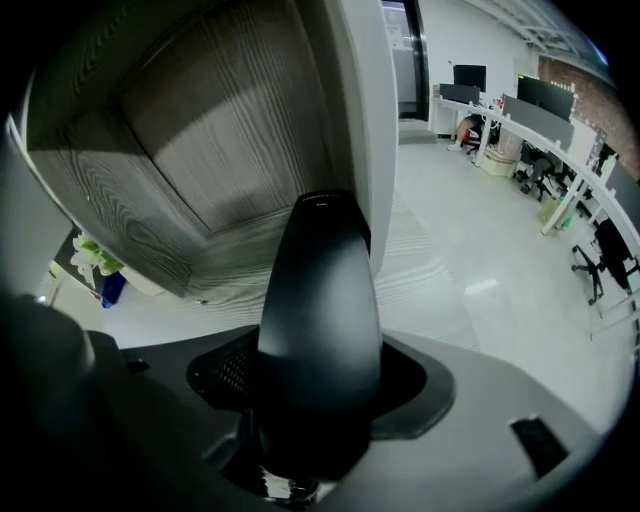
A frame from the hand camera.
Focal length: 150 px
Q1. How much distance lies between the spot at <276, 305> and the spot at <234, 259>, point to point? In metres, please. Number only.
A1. 0.12

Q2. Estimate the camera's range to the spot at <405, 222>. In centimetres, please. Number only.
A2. 15

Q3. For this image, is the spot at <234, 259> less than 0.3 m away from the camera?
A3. Yes.

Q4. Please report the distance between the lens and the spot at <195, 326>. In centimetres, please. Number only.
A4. 13

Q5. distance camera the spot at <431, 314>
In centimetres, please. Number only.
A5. 10

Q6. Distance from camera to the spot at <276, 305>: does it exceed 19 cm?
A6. No.

